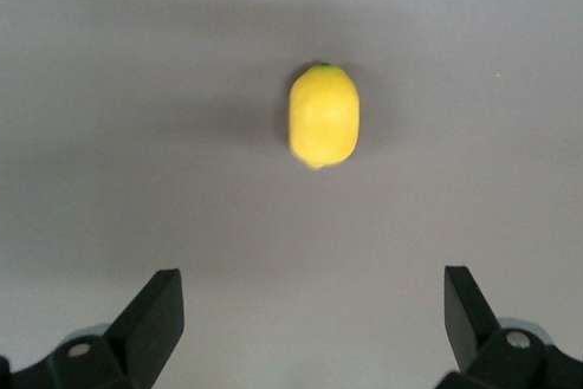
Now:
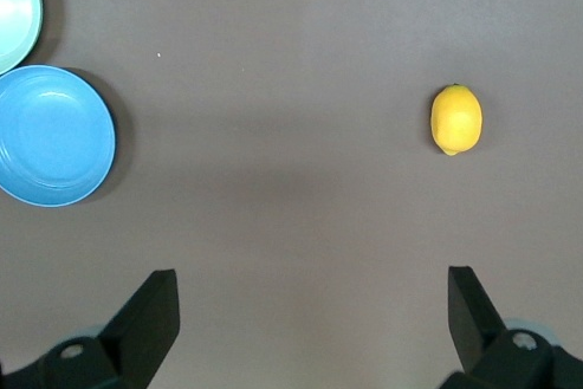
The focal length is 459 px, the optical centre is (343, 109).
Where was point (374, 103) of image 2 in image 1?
[206, 84]
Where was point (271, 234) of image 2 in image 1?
[71, 260]
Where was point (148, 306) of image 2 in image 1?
on the gripper
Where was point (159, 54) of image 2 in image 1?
out of view
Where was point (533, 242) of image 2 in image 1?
[433, 276]
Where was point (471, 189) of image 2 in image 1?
[351, 208]
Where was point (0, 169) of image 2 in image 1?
out of view
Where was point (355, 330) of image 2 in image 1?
[198, 374]
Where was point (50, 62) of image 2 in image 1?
out of view
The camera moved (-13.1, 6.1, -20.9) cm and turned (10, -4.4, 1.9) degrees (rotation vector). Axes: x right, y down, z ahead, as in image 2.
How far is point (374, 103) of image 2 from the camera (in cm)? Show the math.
In image 1: (206, 84)
Lens distortion: small
With the camera's turn undone = (206, 84) rotated by (-10, 4.4, -1.9) degrees = (243, 168)
Shift in x = 243 - 374 = -131 px
Pixels from centre = 243 - 343 = -100 px
Depth = (focal length × move right - pixels from centre × move ahead) / shift = (459 × (-13.1) - (-100) × (-20.9)) / (-131) = (-6012.9 - 2090) / (-131) = -8102.9 / (-131) = 61.9 cm
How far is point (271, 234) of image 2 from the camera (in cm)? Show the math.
In image 1: (71, 260)
Lens distortion: small
With the camera's turn undone = (71, 260) rotated by (-10, 4.4, -1.9) degrees = (105, 355)
Shift in x = 105 - 271 = -166 px
Pixels from centre = 105 - 343 = -238 px
Depth = (focal length × move right - pixels from centre × move ahead) / shift = (459 × (-13.1) - (-238) × (-20.9)) / (-166) = (-6012.9 - 4974.2) / (-166) = -10987.1 / (-166) = 66.2 cm
